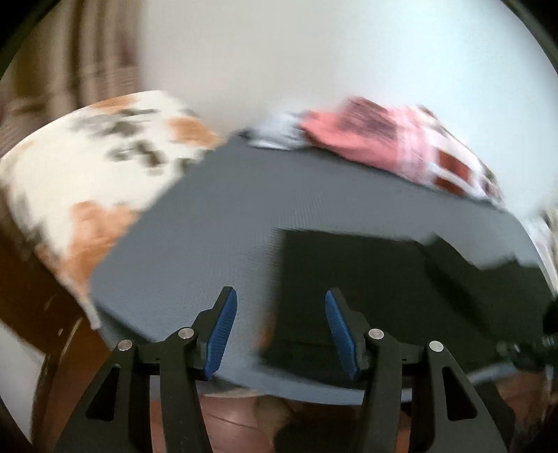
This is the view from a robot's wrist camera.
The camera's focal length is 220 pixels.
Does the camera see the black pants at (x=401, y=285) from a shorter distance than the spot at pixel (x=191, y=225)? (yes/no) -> yes
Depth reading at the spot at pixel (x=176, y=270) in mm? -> 258
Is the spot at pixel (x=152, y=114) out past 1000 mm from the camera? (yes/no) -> no
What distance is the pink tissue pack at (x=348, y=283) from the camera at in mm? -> pink tissue pack not visible
